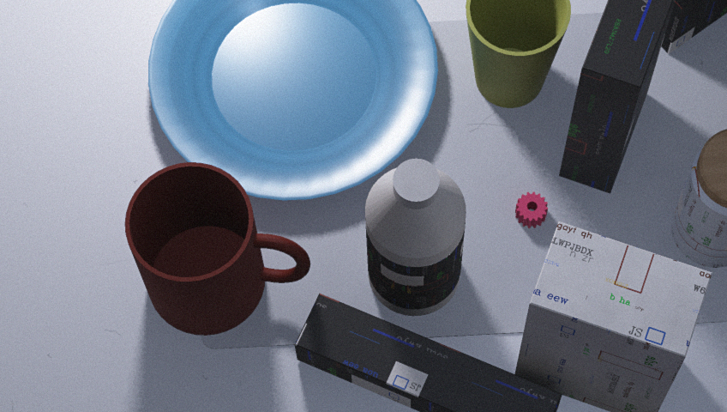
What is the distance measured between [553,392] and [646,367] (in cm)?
9.8

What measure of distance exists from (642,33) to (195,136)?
0.352m

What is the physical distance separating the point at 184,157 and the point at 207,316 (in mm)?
135

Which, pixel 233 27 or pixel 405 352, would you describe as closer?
pixel 405 352

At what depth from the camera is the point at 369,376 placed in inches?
47.32

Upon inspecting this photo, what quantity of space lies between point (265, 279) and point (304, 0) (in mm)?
242

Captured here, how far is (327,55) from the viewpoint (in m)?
1.333

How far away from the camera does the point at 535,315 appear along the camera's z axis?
43.41 inches

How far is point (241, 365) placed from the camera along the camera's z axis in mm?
1245

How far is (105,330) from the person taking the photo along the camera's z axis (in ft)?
4.126

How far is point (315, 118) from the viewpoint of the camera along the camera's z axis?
1313 millimetres

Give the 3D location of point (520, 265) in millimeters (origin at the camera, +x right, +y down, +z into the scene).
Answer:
(115, 44, 1269)

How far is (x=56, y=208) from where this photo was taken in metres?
1.295

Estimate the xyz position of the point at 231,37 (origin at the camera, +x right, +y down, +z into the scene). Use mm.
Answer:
(-102, -130, 1341)

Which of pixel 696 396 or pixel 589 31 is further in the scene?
pixel 589 31

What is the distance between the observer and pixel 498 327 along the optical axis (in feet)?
4.104

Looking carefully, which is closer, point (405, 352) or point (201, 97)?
point (405, 352)
